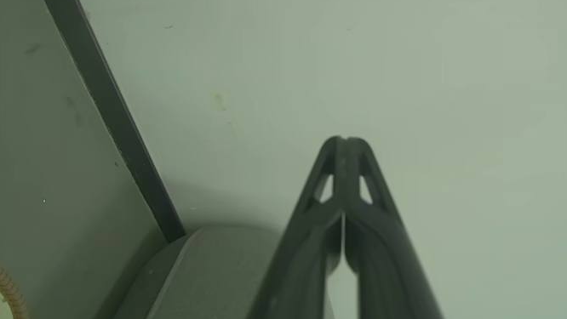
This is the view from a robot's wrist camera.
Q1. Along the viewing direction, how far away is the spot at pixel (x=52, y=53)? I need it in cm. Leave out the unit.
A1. 64.4

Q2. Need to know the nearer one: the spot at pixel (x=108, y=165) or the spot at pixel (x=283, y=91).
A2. spot at pixel (x=283, y=91)

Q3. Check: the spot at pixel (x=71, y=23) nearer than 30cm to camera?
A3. No.

